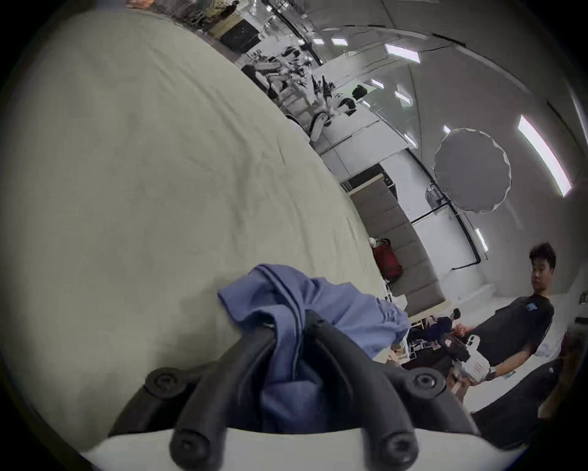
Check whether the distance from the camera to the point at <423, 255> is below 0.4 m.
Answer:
no
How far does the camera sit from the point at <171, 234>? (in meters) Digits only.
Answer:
0.082
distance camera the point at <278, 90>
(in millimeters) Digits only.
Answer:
3524
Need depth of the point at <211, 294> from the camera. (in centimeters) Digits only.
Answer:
8.9
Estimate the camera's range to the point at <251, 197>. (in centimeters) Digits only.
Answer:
17.0
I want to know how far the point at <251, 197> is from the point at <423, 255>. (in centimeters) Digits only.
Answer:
125.3
